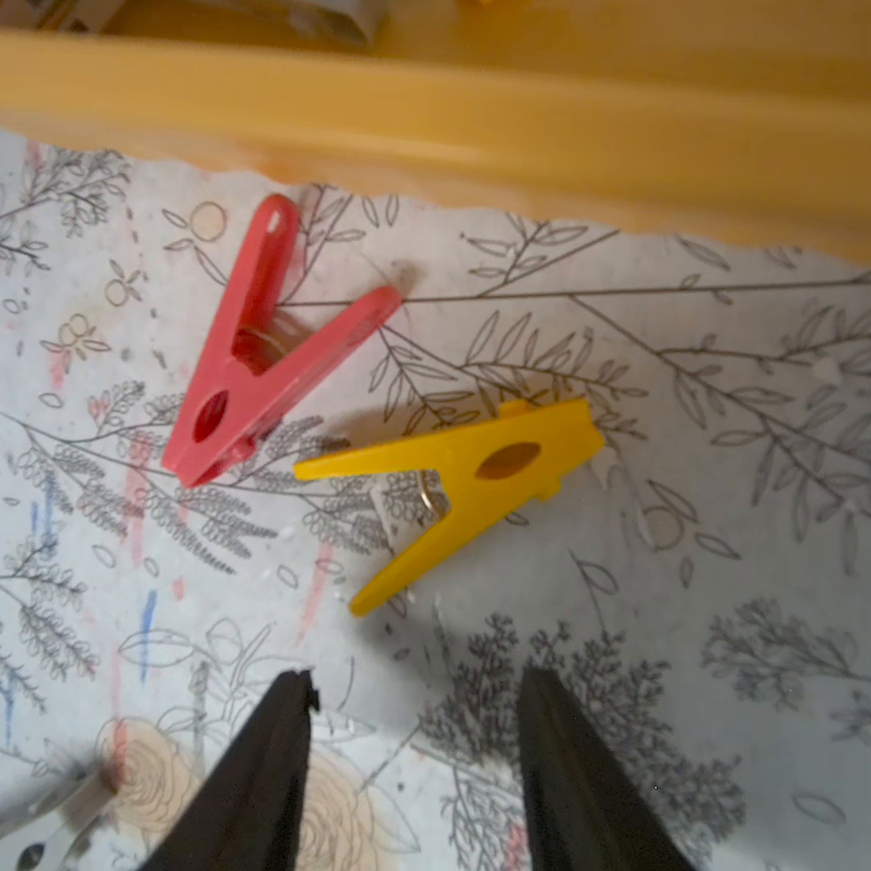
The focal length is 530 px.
Q: How far sideways, vertically and forward or back is the yellow clothespin @ (503, 461) from the tool tip (meters)?
A: right 0.02 m, up 0.04 m, forward 0.02 m
Q: How far sideways, vertically and forward or back is the centre-frame yellow-orange plastic tub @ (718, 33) from the tool tip (meters)?
A: right 0.05 m, up 0.10 m, forward 0.04 m
Q: How far sideways, vertically and forward or back is the red clothespin @ (245, 392) from the tool tip (meters)?
A: left 0.03 m, up 0.04 m, forward 0.03 m
